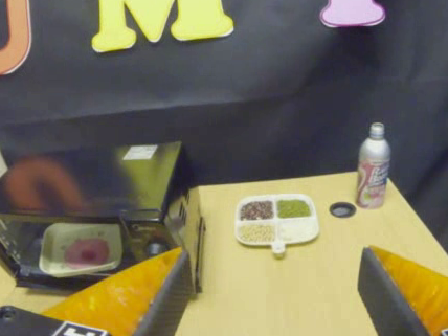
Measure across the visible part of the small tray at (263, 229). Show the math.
Real size ≈ 15.6 cm
Edges: (234, 225), (318, 225)
Apparent size = 318 − 234 = 84 px
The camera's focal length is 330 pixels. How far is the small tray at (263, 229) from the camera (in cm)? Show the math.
Distance from the camera = focal length × real size / apparent size = 330 × 15.6 / 84 = 61.3 cm
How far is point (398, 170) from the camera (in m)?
0.850
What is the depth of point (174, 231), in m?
0.389
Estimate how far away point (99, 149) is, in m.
0.548
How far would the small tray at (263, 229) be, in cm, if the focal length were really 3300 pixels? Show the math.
Distance from the camera = focal length × real size / apparent size = 3300 × 15.6 / 84 = 612.9 cm
